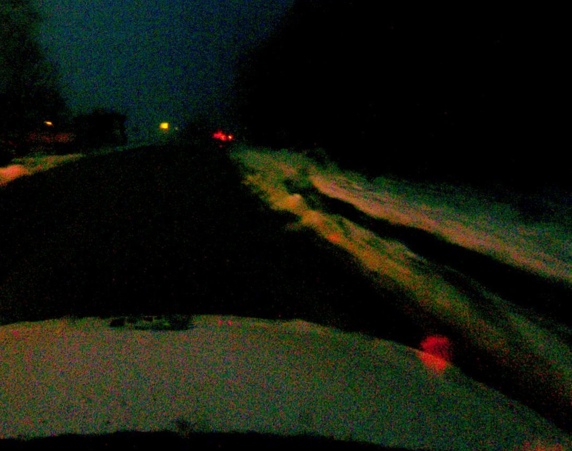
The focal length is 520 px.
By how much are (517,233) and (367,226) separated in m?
1.54

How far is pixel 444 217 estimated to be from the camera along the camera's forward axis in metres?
7.69

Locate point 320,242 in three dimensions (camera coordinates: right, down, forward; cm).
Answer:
(38, 17, 702)

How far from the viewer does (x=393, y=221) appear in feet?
26.5

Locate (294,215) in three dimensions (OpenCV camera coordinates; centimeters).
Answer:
(10, -19, 869)

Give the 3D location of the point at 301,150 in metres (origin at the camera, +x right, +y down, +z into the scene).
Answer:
(0.60, -3.13, 22.32)

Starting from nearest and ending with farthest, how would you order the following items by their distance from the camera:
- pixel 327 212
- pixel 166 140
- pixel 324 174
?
pixel 327 212, pixel 324 174, pixel 166 140

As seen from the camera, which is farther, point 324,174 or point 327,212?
point 324,174

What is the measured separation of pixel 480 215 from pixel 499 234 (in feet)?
4.52

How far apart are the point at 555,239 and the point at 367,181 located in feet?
21.4

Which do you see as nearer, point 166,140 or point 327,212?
point 327,212

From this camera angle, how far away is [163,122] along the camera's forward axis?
60.9 m

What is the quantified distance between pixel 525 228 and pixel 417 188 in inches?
235

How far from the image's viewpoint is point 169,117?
2394 inches

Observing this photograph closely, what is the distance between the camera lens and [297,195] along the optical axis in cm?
978

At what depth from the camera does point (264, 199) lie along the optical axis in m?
10.7

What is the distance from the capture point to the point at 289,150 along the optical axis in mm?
23678

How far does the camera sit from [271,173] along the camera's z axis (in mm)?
14673

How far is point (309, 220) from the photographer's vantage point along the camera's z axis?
317 inches

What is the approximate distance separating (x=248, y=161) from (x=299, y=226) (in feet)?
37.0

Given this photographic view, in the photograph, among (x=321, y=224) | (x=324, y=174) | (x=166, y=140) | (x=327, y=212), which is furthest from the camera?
(x=166, y=140)

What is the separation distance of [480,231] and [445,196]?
4845mm
